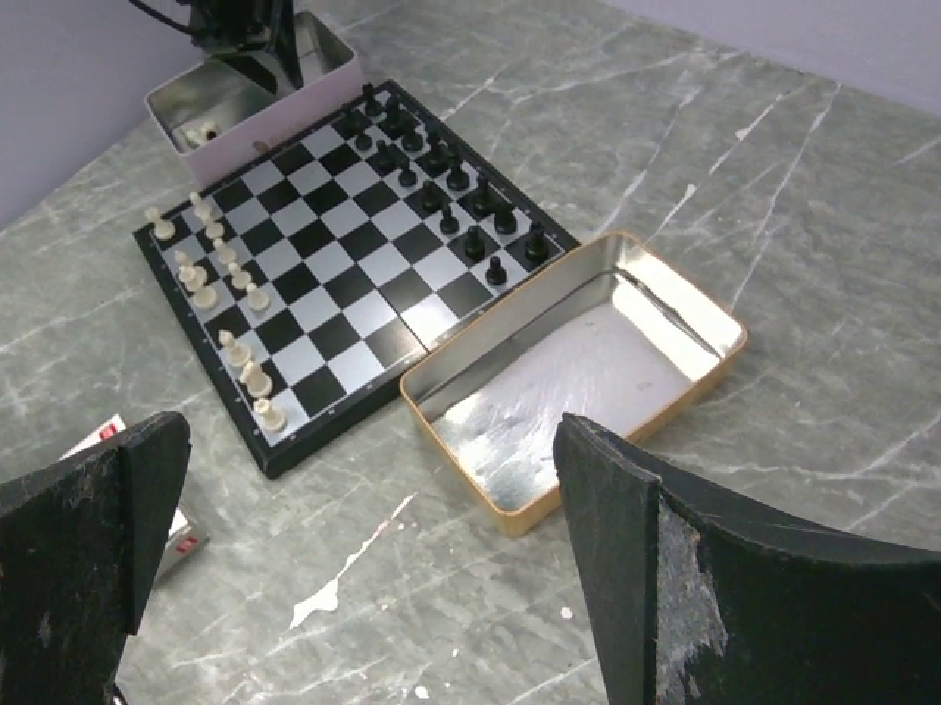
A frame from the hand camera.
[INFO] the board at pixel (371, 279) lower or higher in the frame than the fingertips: higher
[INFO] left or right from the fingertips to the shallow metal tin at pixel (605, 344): right
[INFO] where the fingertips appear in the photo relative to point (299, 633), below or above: above
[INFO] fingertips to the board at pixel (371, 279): 35.2 cm
